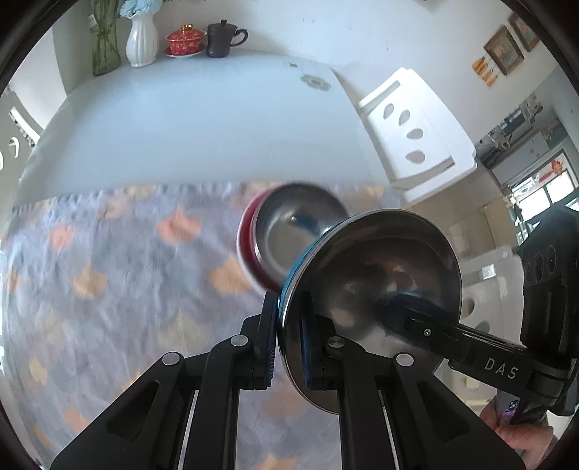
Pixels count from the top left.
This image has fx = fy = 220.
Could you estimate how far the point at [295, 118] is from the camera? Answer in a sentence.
The distance from the camera to the point at [295, 118] is 15.1 in.
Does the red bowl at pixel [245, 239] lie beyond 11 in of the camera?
No.
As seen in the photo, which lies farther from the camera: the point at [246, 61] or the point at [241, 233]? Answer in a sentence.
Of the point at [246, 61] and the point at [241, 233], the more distant from the viewpoint is the point at [246, 61].
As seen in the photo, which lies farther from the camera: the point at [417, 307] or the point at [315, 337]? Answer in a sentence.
Comparing the point at [417, 307] with the point at [315, 337], the object at greater depth is the point at [417, 307].
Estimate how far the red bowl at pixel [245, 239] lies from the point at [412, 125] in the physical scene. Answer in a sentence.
The 3D distance between the point at [412, 125] and the red bowl at pixel [245, 239] comes to 19.4 in.
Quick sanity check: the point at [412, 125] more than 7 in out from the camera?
Yes.
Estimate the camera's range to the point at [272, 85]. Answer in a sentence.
As far as I can tell, the point at [272, 85] is 16.2 in from the camera.
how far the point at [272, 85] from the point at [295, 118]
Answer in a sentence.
Measured in 3D, the distance from the point at [272, 85] to the point at [295, 118] is 5.1 in.
